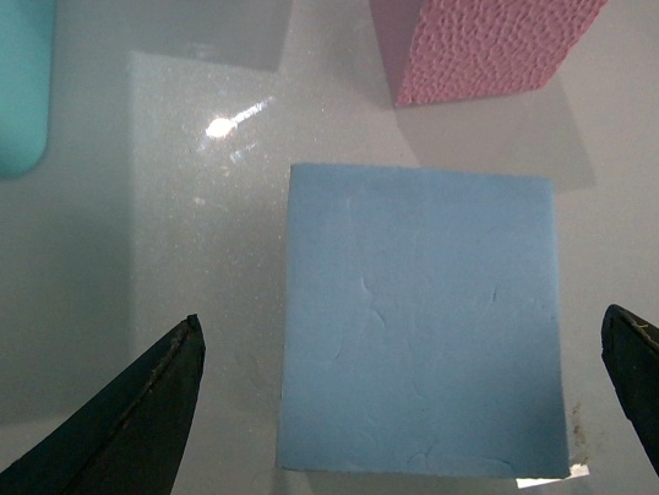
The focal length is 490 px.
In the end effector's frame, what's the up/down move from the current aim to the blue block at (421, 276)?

Up 0.4 inches

